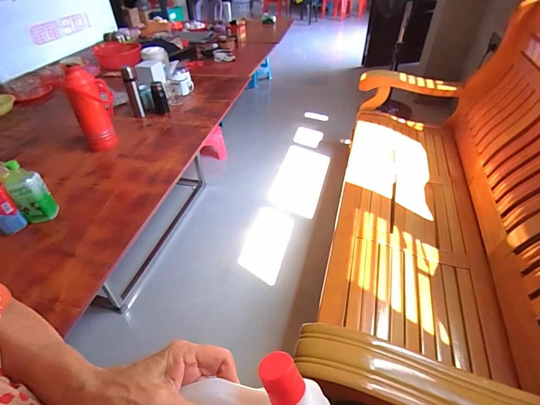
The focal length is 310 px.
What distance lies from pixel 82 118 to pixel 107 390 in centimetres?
131.4

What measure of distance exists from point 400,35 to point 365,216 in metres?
1.78

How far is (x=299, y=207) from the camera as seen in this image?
1863 mm

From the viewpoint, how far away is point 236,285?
4.662ft

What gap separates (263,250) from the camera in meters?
1.56

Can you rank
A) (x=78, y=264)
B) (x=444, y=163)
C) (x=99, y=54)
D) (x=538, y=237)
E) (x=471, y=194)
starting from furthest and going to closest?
(x=99, y=54) → (x=444, y=163) → (x=471, y=194) → (x=538, y=237) → (x=78, y=264)

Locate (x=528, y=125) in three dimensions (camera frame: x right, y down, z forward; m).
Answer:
(0.979, -0.292, 1.249)

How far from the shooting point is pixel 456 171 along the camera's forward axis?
60.02 inches

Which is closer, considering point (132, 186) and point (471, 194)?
point (132, 186)

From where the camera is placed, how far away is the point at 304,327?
71.3 cm

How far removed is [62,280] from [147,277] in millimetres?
598

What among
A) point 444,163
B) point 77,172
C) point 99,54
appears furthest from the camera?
point 99,54

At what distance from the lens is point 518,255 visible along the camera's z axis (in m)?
1.00

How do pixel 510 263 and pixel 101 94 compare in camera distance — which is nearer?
pixel 510 263

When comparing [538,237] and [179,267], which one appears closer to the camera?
[538,237]

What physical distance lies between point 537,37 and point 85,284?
6.763 ft

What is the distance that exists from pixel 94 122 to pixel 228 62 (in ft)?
4.21

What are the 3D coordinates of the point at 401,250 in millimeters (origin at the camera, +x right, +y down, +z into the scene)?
(476, 176, 1165)

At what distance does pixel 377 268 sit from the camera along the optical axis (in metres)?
1.09

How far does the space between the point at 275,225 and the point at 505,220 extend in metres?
0.97

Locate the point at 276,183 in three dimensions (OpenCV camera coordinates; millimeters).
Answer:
(36, -124, 2004)

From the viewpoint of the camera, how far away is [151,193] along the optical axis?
1.08 metres

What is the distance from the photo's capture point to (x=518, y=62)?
1539mm
